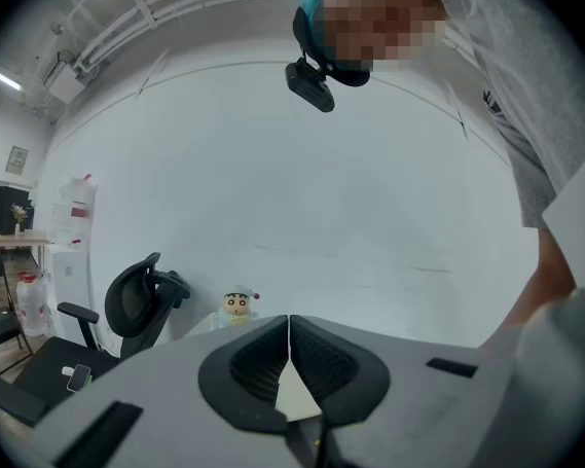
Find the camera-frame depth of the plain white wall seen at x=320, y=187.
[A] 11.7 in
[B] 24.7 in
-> B
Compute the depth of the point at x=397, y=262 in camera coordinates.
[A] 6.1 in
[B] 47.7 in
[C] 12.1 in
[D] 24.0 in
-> D
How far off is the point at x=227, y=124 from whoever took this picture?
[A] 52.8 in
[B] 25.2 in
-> B
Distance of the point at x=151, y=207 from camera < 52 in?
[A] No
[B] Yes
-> B
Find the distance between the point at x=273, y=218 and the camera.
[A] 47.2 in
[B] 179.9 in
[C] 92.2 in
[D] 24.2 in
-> D
